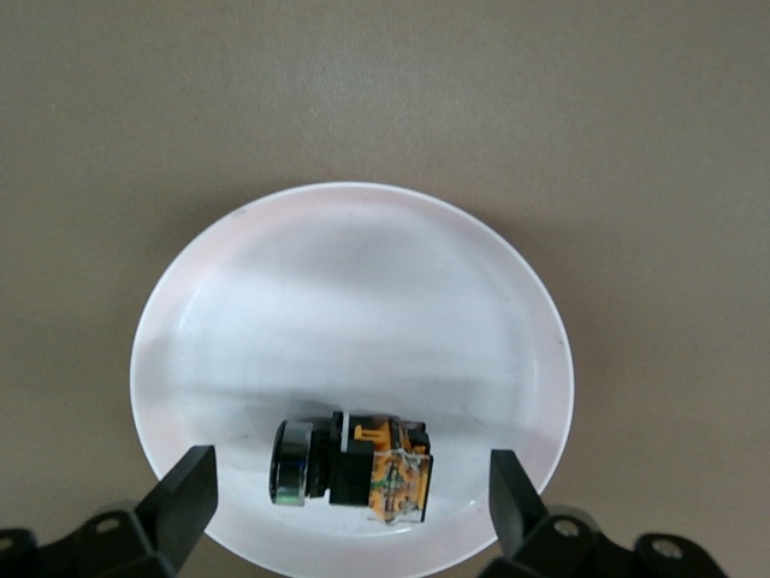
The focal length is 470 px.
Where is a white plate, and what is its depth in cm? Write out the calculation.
Location: (362, 298)
Edges: (131, 380), (572, 380)
Apparent size = 572 - 131 = 441 px
Real size ≈ 18.1 cm
Distance = focal length · real size / apparent size = 470 · 18.1 / 441 = 19.3 cm
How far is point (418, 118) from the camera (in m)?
0.183
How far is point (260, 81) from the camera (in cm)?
18.0
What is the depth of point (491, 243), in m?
0.179
